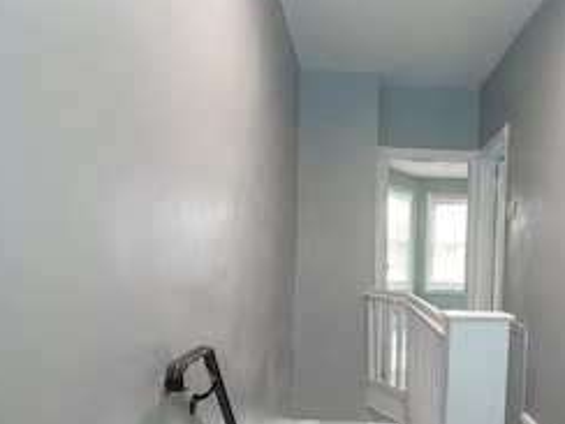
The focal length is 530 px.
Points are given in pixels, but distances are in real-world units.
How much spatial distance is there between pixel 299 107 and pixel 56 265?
388 cm

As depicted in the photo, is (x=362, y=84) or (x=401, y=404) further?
(x=362, y=84)

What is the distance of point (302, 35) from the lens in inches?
162

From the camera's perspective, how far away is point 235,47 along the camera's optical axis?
2421 millimetres

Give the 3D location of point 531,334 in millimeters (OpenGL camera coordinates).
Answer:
(1522, -748, -2924)

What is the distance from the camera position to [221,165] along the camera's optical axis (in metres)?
2.21

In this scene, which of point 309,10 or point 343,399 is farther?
point 343,399

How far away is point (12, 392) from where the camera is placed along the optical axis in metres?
0.88

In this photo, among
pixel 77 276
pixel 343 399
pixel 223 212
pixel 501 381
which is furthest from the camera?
pixel 343 399

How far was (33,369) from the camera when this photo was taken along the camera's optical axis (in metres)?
0.94

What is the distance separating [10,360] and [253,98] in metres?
2.16

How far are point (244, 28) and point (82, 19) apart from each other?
1.52m

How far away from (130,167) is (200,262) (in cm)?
65

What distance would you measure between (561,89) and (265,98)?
5.41 feet

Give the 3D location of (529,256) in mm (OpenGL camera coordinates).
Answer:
(1562, -284, -3094)

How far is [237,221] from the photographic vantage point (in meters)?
2.53

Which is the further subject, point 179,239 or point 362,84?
point 362,84

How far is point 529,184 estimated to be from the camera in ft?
10.6

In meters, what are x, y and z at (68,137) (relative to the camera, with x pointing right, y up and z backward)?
(-0.38, 0.12, -1.09)

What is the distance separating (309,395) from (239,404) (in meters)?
2.17

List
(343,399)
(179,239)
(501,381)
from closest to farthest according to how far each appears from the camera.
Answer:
1. (501,381)
2. (179,239)
3. (343,399)

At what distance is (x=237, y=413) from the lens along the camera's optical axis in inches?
95.0

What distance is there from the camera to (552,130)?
286 centimetres
